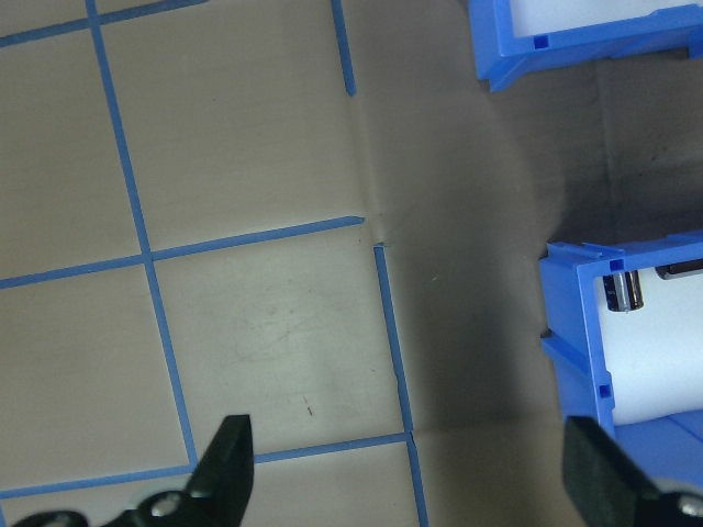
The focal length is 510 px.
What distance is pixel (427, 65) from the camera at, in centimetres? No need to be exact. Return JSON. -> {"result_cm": 50}
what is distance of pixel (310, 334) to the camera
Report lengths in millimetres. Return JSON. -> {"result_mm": 538}
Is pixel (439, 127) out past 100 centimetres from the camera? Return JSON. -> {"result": false}
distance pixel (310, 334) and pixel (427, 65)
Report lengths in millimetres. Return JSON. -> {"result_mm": 297}
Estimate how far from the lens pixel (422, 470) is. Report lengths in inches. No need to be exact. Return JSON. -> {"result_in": 22}
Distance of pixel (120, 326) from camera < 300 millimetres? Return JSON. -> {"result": false}
